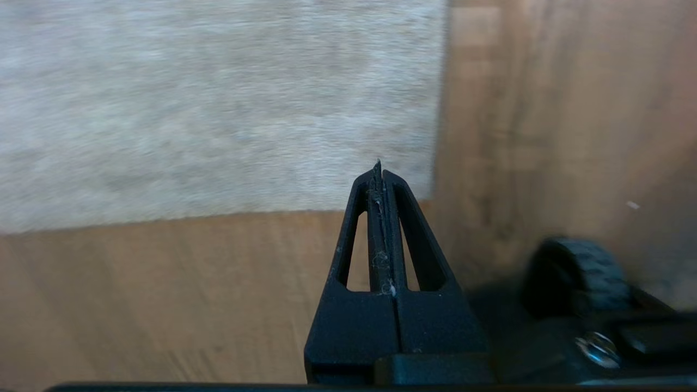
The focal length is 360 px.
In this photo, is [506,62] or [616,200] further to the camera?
[616,200]

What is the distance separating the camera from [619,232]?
55.6 centimetres

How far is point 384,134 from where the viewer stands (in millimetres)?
440

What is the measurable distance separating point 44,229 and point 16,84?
0.721 feet

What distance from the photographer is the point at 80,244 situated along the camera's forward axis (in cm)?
53.0

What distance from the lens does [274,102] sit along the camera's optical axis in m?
0.422

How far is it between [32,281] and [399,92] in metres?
0.650

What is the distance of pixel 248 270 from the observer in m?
0.562

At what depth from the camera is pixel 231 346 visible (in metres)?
0.647

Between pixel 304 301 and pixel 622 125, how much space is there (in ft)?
1.757

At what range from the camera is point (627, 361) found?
358mm

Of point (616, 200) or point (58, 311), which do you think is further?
point (58, 311)

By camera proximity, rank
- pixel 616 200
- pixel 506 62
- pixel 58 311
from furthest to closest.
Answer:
pixel 58 311, pixel 616 200, pixel 506 62

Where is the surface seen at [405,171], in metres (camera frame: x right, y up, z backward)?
(0.075, 0.042, -0.466)

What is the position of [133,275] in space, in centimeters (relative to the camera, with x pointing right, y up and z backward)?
(-34.6, -11.6, -56.1)

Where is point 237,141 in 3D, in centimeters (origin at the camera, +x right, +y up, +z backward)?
(-14.1, 7.8, -44.3)

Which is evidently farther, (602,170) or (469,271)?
(469,271)

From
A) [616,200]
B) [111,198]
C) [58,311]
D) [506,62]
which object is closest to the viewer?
[506,62]

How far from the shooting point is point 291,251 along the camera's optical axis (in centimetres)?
54.8

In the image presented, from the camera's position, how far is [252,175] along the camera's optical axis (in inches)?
18.36

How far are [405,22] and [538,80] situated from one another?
0.607 ft

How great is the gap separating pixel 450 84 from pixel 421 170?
0.371 ft

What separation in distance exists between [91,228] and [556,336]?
63.1 centimetres
